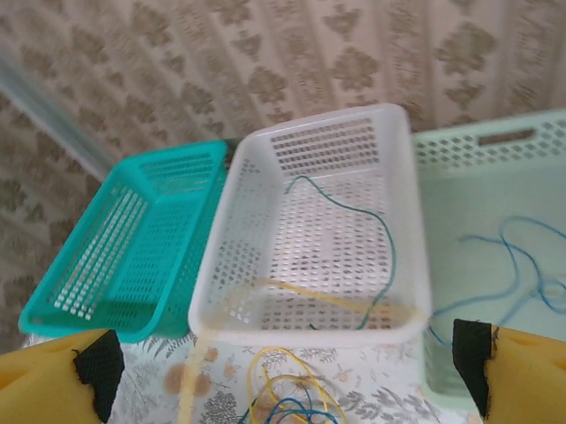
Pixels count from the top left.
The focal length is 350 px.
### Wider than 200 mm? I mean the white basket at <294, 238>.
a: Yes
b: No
a: Yes

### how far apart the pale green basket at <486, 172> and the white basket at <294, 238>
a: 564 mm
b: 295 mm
b: 295 mm

